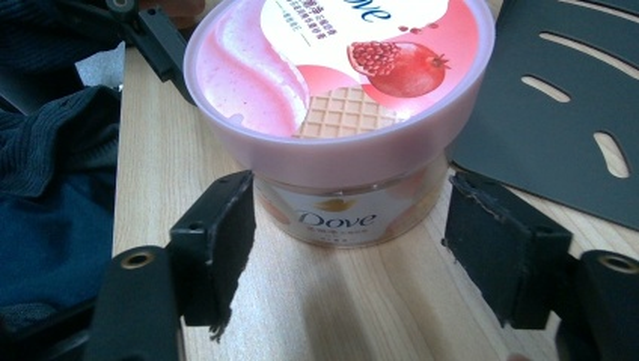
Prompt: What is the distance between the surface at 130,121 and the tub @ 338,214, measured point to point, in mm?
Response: approx. 164 millimetres

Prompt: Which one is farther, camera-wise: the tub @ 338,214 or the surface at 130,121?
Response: the surface at 130,121

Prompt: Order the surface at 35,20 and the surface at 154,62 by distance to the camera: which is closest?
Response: the surface at 154,62

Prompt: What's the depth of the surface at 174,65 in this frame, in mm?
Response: approx. 126 millimetres

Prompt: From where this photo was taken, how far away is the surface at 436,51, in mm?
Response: approx. 91 millimetres

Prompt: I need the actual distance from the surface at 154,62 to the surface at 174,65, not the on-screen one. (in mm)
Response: approx. 10 millimetres

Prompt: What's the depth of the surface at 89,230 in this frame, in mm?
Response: approx. 201 millimetres

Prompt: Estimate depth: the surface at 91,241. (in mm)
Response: approx. 198 millimetres

